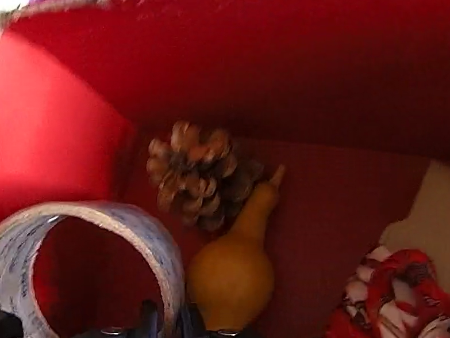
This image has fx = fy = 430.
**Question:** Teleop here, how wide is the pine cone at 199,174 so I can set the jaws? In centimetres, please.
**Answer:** 5.3

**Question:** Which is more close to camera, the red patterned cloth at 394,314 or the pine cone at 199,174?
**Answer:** red patterned cloth

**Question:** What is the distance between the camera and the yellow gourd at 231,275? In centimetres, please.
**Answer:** 17.5

